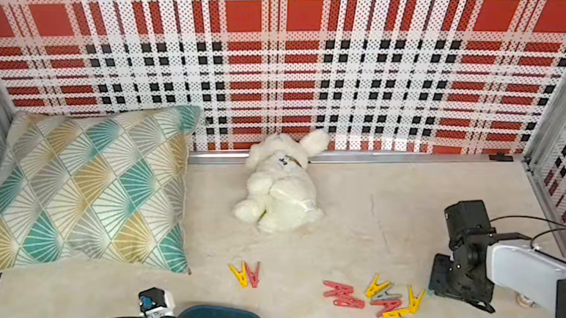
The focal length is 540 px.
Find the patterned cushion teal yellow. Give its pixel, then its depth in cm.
(95, 186), 95.8 cm
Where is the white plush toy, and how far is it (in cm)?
(280, 197), 104.6 cm
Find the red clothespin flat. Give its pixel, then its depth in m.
(343, 293), 1.005 m
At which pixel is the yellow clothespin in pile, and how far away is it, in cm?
(392, 315), 97.1 cm
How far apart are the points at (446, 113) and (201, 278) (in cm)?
66.2
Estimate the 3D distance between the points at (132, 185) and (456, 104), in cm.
73.0
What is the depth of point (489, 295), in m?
0.891
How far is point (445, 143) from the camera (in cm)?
127.2
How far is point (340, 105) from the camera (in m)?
1.207
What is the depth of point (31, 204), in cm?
95.7
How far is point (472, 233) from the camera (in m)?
0.805
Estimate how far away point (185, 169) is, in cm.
109.7
